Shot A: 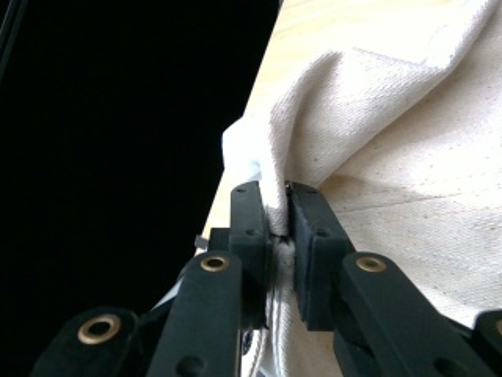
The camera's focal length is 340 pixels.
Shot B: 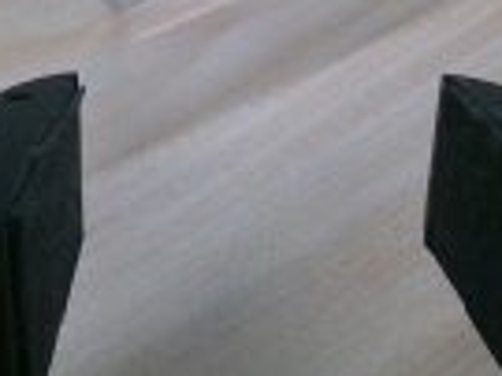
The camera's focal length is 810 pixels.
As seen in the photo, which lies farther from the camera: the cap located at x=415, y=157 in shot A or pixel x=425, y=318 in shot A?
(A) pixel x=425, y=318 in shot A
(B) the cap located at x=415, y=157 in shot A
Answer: B
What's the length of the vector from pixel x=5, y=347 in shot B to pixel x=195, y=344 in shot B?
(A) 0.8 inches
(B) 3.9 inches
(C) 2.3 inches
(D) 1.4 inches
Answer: C
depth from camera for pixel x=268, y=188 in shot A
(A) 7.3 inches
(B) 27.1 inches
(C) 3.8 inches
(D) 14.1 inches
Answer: C
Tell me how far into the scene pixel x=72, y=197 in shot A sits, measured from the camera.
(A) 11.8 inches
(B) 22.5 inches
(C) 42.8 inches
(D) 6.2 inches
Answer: C
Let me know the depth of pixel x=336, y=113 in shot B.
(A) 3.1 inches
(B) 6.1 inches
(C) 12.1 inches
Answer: B
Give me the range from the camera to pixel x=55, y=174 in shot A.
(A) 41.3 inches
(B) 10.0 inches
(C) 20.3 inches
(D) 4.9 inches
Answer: A
